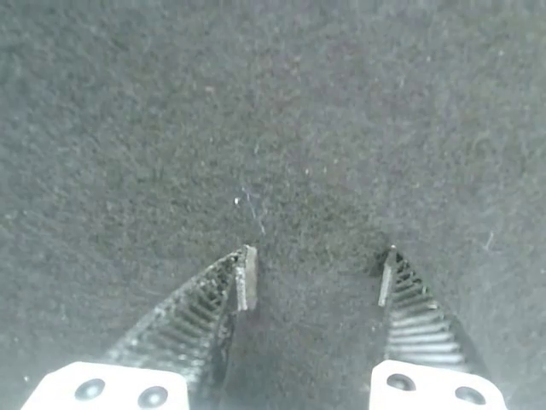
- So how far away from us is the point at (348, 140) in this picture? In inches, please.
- 4.6 in
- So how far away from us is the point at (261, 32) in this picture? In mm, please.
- 110 mm
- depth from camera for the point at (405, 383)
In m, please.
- 0.075 m
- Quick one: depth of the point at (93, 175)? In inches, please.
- 4.8 in
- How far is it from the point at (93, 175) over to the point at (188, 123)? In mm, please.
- 35 mm
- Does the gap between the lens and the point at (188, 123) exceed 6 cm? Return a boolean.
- true
